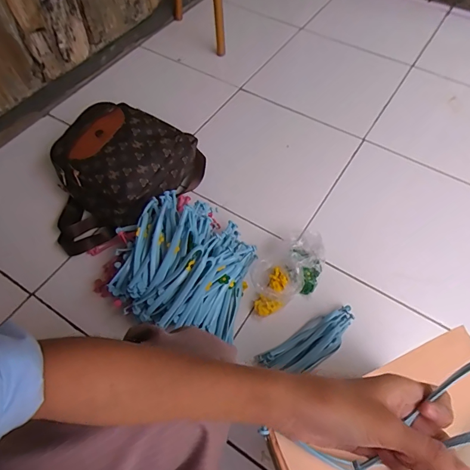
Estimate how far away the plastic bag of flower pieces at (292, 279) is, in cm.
74.6
